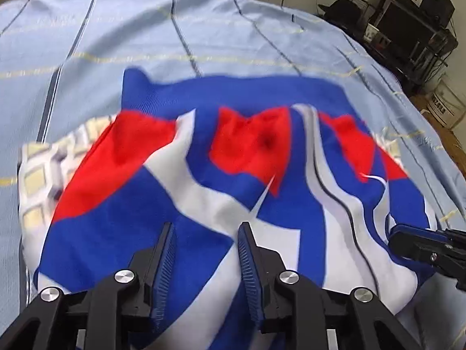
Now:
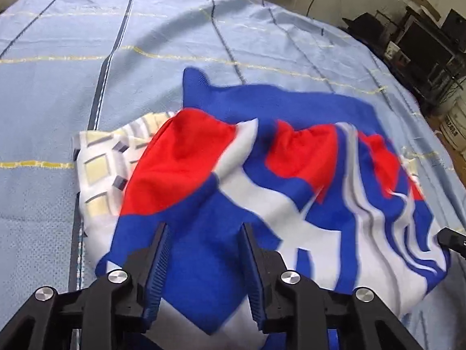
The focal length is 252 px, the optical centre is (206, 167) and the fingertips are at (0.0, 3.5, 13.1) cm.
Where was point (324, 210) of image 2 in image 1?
[281, 203]
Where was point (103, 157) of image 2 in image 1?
[41, 169]
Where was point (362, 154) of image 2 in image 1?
[327, 137]
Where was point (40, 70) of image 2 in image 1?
out of view
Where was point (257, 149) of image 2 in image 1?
[198, 143]
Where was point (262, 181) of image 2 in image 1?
[205, 177]
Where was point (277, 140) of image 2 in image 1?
[220, 130]
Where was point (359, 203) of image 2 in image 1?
[329, 191]
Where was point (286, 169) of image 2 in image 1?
[233, 161]
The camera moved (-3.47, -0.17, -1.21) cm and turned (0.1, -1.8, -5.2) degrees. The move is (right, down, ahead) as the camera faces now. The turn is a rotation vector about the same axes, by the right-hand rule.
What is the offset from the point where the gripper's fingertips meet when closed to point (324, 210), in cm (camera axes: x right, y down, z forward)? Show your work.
In image 1: (281, 203)
Lens distortion: too large to triangulate
Estimated depth ≈ 15.2 cm
Right of the camera ≈ 7.8 cm
Down from the camera ≈ 2.9 cm
Offset = (right, down, depth) - fingertips = (7.8, 2.9, 15.2) - (0.0, 3.5, 13.1) = (7.8, -0.6, 2.1) cm
Between the fingers? no
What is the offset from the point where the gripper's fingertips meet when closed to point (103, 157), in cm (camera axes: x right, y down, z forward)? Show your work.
In image 1: (41, 169)
Lens distortion: too large to triangulate
Estimated depth ≈ 14.7 cm
Right of the camera ≈ -6.4 cm
Down from the camera ≈ -0.6 cm
Offset = (right, down, depth) - fingertips = (-6.4, -0.6, 14.7) - (0.0, 3.5, 13.1) = (-6.4, -4.1, 1.6) cm
Between the fingers? no
